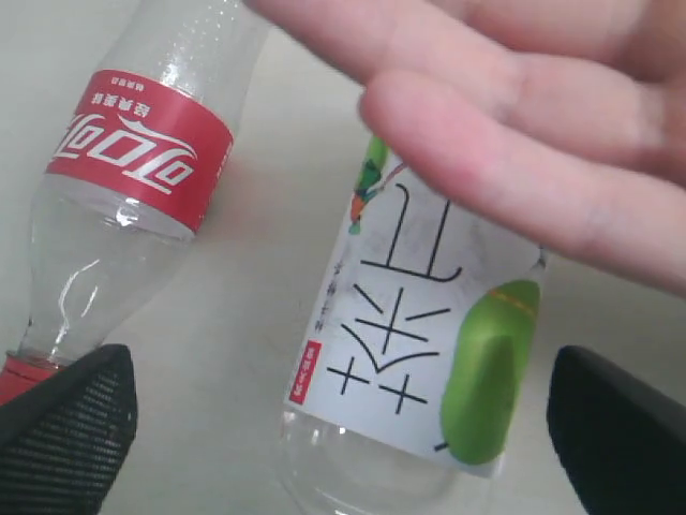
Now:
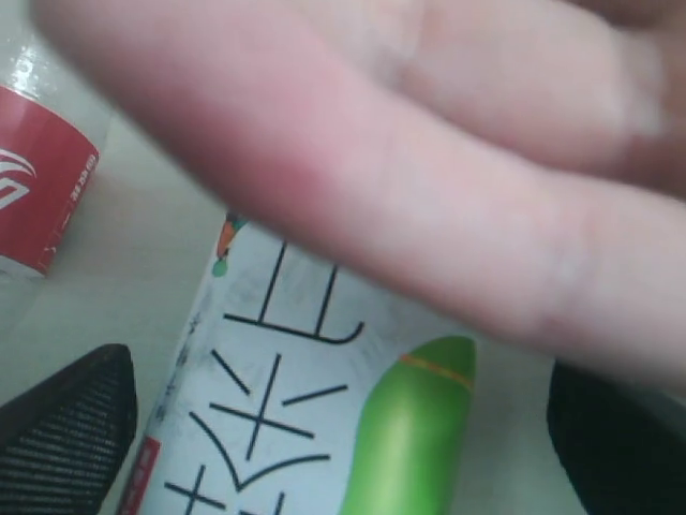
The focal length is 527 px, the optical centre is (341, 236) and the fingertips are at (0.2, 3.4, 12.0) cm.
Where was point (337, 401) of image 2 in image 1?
[443, 319]
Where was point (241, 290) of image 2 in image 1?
[373, 244]
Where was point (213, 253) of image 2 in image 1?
[347, 219]
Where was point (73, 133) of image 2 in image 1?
[220, 125]
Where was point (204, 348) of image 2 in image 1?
[348, 283]
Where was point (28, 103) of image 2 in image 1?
[190, 101]
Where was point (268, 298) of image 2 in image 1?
[392, 250]
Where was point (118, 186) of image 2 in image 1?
[247, 168]
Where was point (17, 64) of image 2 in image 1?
[163, 67]
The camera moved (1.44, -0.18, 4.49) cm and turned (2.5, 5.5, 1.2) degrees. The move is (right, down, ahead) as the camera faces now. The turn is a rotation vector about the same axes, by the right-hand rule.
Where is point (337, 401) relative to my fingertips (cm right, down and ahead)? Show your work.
Match in image 1: (443, 319)
Lens distortion: small
Without the rotation = (443, 319) rotated by (-2.5, -5.5, -1.2) degrees = (394, 340)
Parallax in y = 340 - 401 = -61 px
Pixels from centre = 340 - 236 = 104 px
Depth = (focal length × move down - pixels from centre × move ahead) / parallax = (527 × (-0.18) - 104 × 4.49) / (-61) = (-94.86 - 466.96) / (-61) = -561.82 / (-61) = 9.2 cm
Right of the camera = (x - centre x) × depth / focal length = (337 - 341) × 9.2 / 527 = -0.1 cm
Down from the camera = (y - centre y) × depth / focal length = (401 - 236) × 9.2 / 527 = 2.9 cm
Offset = (right, down, depth) - fingertips = (-0.1, 2.9, 9.2) - (0.2, 3.4, 12.0) = (-0.3, -0.5, -2.8) cm
Between the fingers? maybe
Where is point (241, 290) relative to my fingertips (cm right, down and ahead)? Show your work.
Match in image 1: (373, 244)
Lens distortion: small
Without the rotation = (373, 244) rotated by (-2.5, -5.5, -1.2) degrees = (323, 267)
Parallax in x = 323 - 241 = 82 px
Pixels from centre = 323 - 341 = -18 px
Depth = (focal length × move right - pixels from centre × move ahead) / parallax = (527 × 1.44 - (-18) × 4.49) / 82 = (758.88 - (-80.82)) / 82 = 839.7 / 82 = 10.2 cm
Right of the camera = (x - centre x) × depth / focal length = (241 - 341) × 10.2 / 527 = -1.9 cm
Down from the camera = (y - centre y) × depth / focal length = (290 - 236) × 10.2 / 527 = 1.0 cm
Offset = (right, down, depth) - fingertips = (-1.9, 1.0, 10.2) - (0.2, 3.4, 12.0) = (-2.1, -2.4, -1.8) cm
Between the fingers? no
